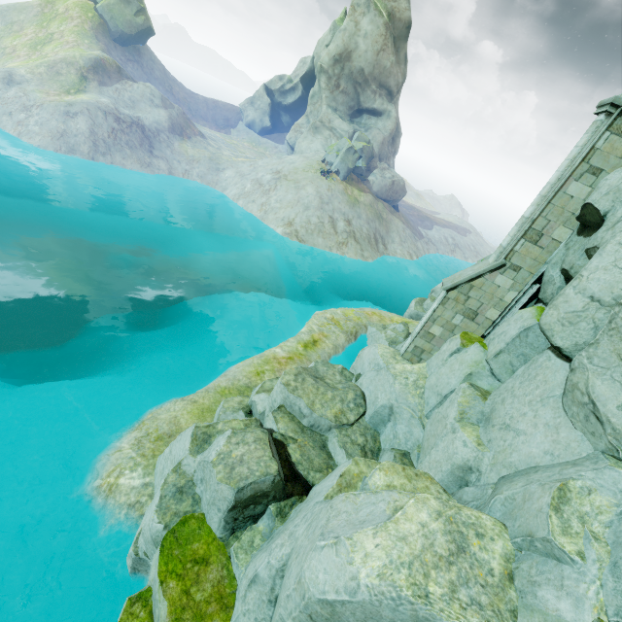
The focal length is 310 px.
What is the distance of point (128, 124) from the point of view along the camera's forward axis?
34781mm

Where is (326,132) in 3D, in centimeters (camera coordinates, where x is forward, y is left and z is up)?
(4378, -212, 2511)

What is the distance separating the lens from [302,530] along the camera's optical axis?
6.49 meters

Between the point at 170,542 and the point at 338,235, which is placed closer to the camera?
the point at 170,542

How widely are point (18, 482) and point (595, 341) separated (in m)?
16.0

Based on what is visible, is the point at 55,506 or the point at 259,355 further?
the point at 259,355

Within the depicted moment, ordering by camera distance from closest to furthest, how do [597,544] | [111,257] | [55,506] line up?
[597,544]
[55,506]
[111,257]

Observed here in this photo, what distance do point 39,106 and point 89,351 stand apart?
29.6m

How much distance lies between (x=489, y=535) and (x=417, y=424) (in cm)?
540

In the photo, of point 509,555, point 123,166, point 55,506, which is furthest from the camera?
point 123,166

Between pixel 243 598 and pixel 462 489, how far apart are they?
5286 mm

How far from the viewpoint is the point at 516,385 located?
24.3 ft

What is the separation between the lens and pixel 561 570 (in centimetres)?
423

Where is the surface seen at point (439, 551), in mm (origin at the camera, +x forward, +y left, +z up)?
(4559, -1888, -3526)

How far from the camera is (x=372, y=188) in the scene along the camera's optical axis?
4409cm

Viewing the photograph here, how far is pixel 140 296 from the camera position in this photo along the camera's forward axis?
25.6 metres

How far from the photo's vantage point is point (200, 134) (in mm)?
45344

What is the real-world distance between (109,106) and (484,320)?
42689 mm

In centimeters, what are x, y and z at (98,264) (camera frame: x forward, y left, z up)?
(2683, 1832, 398)

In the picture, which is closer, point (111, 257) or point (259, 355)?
point (259, 355)

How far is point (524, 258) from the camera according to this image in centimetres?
1045

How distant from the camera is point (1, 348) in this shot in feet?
59.6

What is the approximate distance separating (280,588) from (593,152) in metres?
13.5
